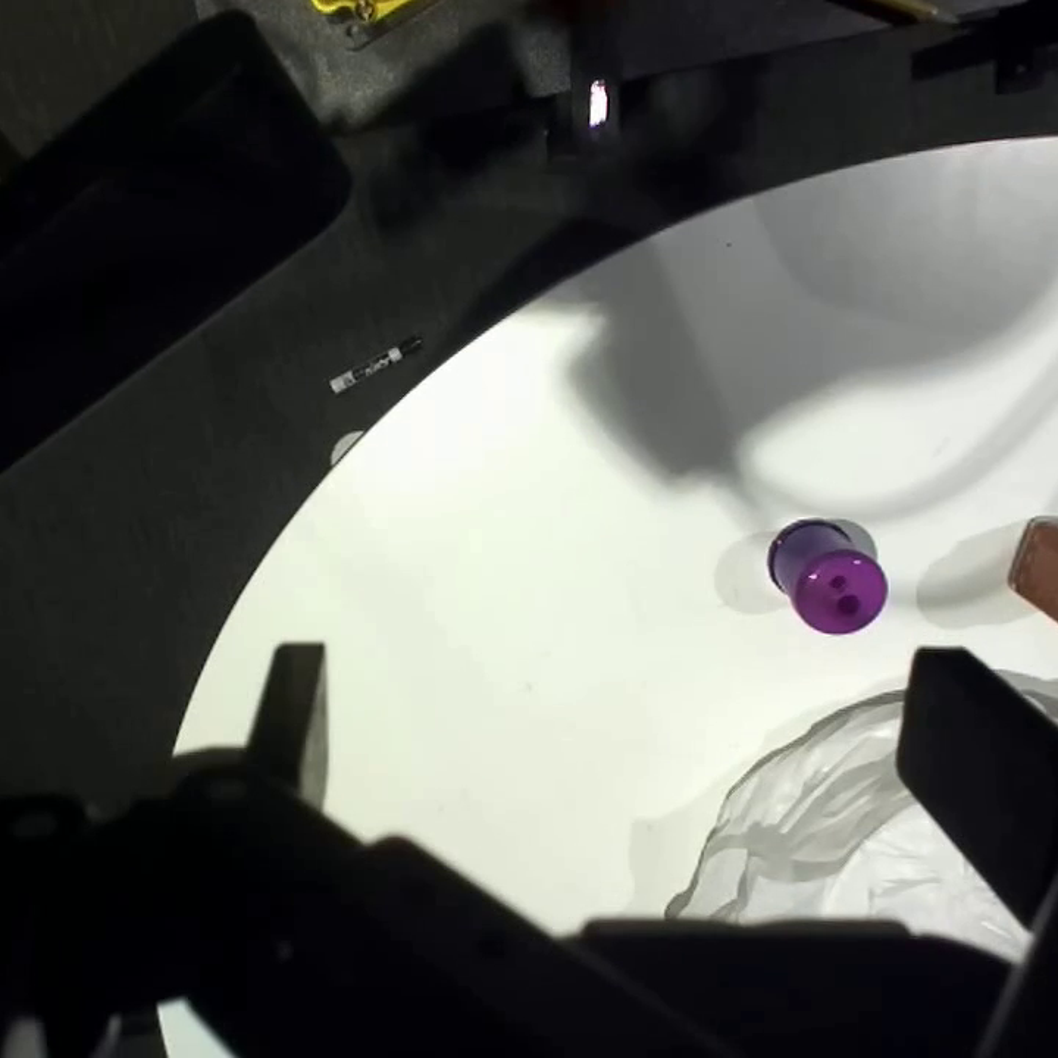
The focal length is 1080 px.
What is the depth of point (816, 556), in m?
0.534
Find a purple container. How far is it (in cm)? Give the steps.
Position in the image: (832, 582)
Endpoints: (793, 609), (858, 544)
Size in pixels = √((858 − 793)² + (609 − 544)²) = 92 px
Actual size ≈ 4.4 cm
Distance = focal length × actual size ÷ size in pixels = 1080 × 4.4 ÷ 92 = 51.7 cm
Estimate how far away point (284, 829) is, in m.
0.108
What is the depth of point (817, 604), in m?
0.522
